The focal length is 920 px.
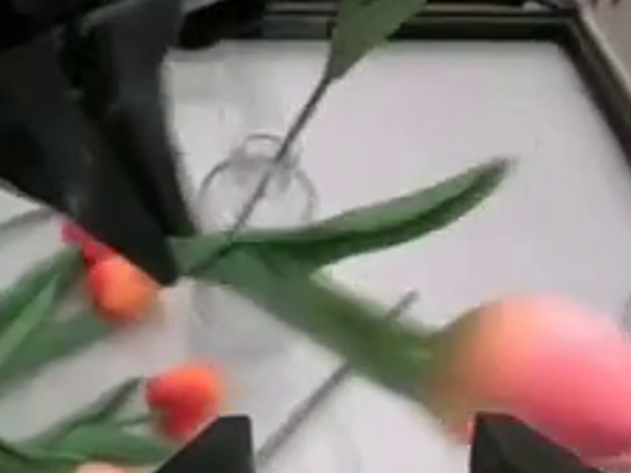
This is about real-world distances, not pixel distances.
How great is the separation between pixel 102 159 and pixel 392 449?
0.280 m

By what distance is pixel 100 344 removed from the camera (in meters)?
0.505

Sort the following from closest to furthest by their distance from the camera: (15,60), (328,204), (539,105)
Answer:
(15,60) < (328,204) < (539,105)

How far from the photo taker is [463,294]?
1.878 ft

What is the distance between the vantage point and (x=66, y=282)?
509 mm

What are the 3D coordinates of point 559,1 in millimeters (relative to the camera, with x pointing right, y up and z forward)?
(204, 197, 797)

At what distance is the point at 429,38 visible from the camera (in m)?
0.770

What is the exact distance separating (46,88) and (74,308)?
277 millimetres

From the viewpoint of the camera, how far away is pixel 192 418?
0.462 meters

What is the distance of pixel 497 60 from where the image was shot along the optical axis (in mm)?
761

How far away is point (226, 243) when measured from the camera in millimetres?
266

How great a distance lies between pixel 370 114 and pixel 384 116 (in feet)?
0.035

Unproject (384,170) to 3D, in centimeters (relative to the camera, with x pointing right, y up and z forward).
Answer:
(4.7, 4.5, 64.5)

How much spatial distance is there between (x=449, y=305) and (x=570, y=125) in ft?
0.734

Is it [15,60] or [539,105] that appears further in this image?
[539,105]

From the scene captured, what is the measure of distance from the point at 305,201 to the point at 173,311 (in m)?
0.115

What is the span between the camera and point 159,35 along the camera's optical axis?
0.273 metres

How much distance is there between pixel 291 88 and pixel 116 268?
9.75 inches

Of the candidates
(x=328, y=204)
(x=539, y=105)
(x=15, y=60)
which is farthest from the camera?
(x=539, y=105)

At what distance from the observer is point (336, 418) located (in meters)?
0.494

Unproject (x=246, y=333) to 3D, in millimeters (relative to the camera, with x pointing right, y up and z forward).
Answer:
(-39, -54, 505)
